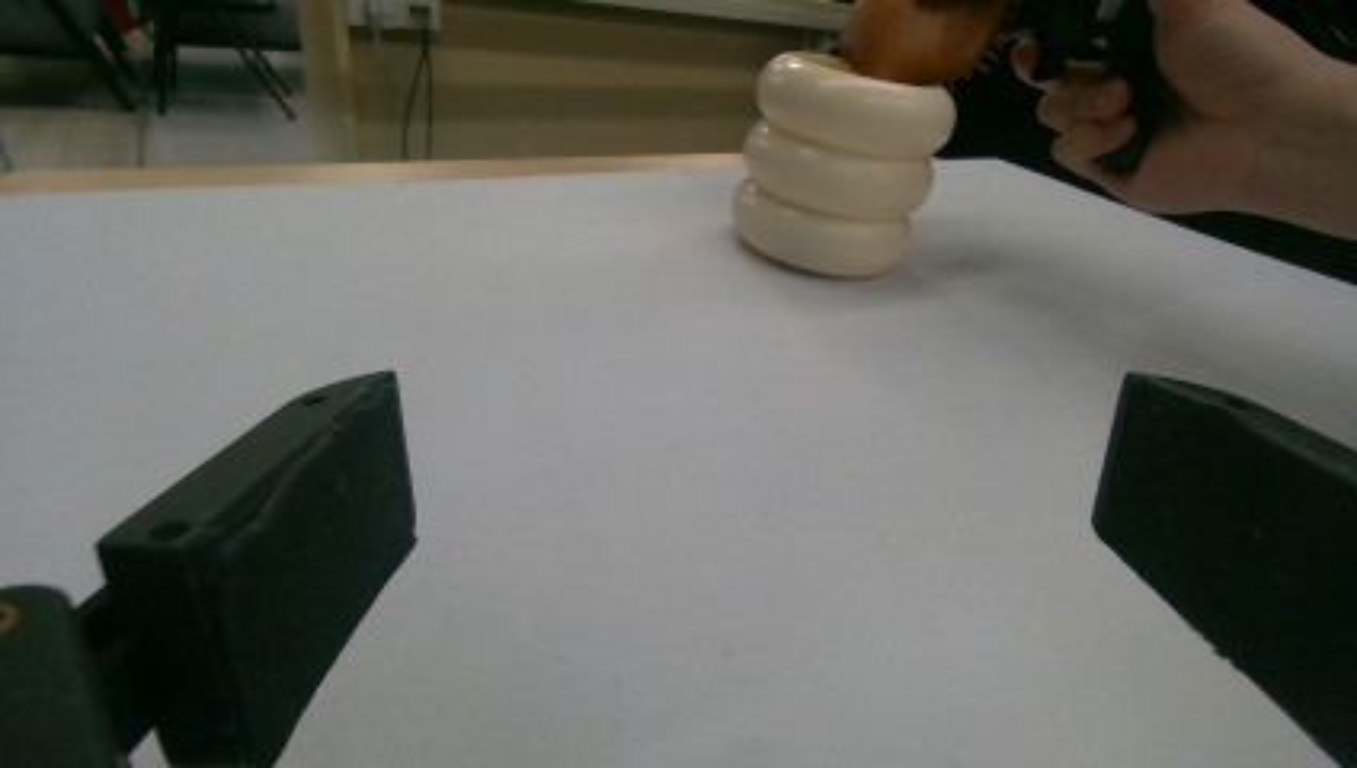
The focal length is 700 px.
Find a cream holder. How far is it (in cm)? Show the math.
Position in the image: (849, 136)
Edges: (809, 270), (863, 79)
Size in the image = √((863 − 809)² + (270 − 79)²) = 198 px
Actual size ≈ 9.4 cm
Distance = focal length × actual size ÷ size in the image = 700 × 9.4 ÷ 198 = 33.2 cm
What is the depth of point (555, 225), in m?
0.386
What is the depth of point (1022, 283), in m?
0.416
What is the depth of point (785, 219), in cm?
36.3
